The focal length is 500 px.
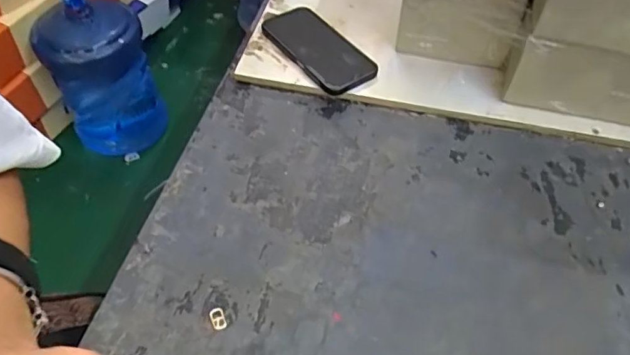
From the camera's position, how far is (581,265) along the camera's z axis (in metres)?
0.490

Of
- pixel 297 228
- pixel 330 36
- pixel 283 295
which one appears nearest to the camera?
pixel 283 295

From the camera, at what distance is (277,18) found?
0.702 metres

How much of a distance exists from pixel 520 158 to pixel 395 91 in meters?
0.167

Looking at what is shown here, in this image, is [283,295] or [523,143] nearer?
[283,295]

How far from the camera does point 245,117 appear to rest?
610 millimetres

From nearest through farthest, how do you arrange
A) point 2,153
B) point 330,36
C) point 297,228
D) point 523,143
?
1. point 2,153
2. point 297,228
3. point 523,143
4. point 330,36

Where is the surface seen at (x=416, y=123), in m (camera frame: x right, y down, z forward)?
(0.124, -0.066, 0.605)

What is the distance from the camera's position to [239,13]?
6.242 ft

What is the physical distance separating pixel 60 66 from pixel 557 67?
3.780ft

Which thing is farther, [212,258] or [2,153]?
[212,258]

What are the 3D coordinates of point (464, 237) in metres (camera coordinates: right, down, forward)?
(0.153, 0.062, 0.506)

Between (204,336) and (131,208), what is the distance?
1.034 meters

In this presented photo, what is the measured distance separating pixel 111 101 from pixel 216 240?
1.073m

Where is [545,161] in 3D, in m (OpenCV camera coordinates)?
(0.267, -0.019, 0.569)

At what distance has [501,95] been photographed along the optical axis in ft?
1.998

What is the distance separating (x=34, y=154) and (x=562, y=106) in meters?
0.550

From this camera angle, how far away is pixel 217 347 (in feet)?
1.426

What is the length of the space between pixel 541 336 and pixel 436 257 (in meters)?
0.115

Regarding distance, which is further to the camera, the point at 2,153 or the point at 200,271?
the point at 200,271

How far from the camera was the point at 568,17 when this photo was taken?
0.494 m

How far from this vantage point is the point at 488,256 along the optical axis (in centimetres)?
49.1

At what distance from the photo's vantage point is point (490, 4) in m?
0.558
